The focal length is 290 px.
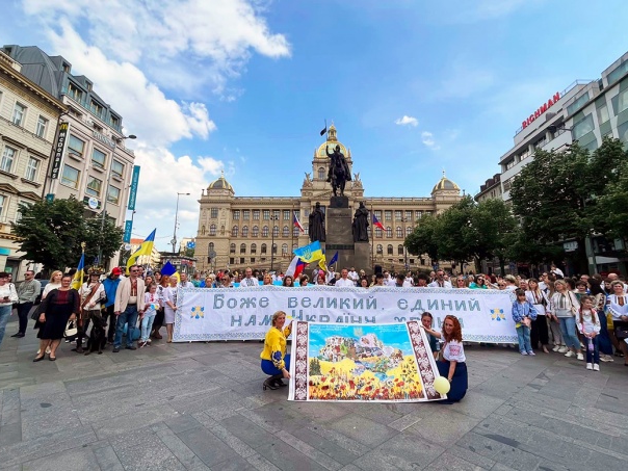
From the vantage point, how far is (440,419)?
11.9 ft

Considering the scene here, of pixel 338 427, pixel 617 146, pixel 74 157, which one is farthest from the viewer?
pixel 74 157

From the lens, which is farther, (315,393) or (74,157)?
(74,157)

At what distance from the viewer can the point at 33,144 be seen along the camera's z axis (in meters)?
24.8

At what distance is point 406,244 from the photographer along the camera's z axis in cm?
5431

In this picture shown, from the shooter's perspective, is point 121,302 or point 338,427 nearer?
point 338,427

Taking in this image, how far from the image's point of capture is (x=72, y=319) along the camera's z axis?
7.15 m

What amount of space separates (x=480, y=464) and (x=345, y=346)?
2171 millimetres

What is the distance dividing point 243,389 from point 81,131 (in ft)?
123

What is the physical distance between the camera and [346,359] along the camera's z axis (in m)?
4.44

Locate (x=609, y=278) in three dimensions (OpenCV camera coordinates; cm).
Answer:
(826, 119, 799)

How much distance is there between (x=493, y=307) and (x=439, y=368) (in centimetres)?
418

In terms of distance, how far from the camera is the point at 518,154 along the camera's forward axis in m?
43.9

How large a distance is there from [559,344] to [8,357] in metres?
13.0

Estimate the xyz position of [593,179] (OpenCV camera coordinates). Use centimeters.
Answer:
(2078, -416, 2135)

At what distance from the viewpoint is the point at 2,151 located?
72.7 feet

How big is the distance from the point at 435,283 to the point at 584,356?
379cm

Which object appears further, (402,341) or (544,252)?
(544,252)

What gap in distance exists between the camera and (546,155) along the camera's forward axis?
24715 mm

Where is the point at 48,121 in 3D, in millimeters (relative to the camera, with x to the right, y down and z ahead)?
(-23279, -10035, 26509)

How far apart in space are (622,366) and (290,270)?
895 centimetres

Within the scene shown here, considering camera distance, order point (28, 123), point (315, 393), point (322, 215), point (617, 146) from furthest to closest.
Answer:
point (28, 123) → point (617, 146) → point (322, 215) → point (315, 393)

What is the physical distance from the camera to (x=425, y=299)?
24.8 feet
